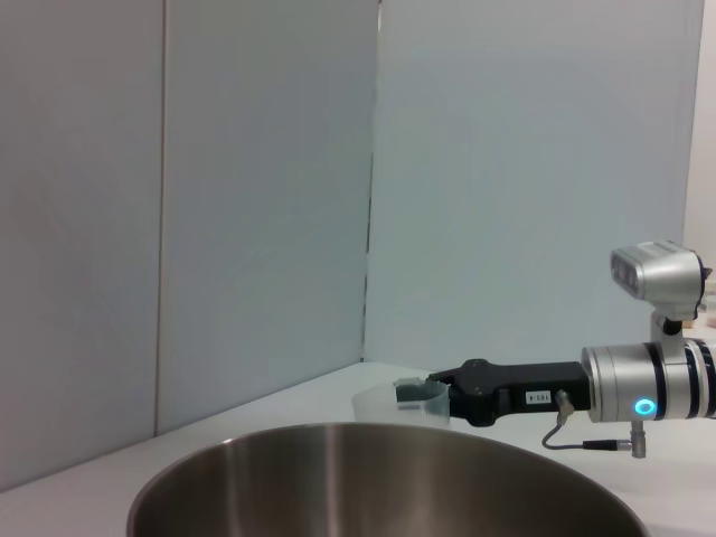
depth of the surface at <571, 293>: 81.7 centimetres
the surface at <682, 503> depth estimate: 52.5 centimetres
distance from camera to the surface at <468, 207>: 86.9 centimetres
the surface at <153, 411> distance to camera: 61.7 centimetres
